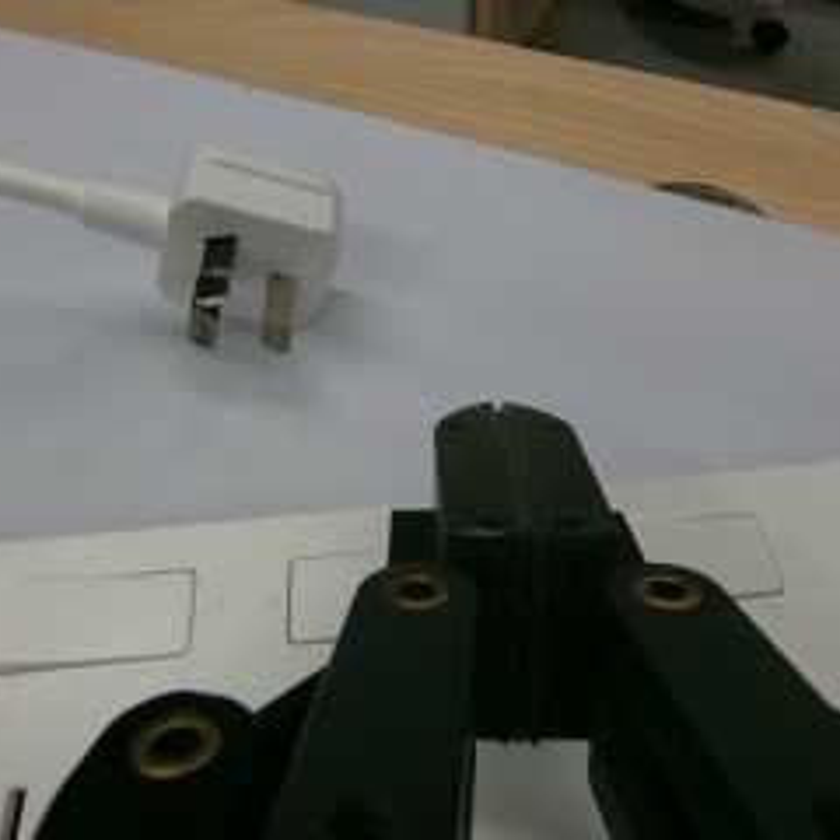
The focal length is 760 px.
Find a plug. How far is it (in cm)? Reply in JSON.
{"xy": [250, 250], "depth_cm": 16.0}
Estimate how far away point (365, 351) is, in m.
0.18
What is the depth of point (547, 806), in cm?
7.9
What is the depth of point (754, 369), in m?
0.17
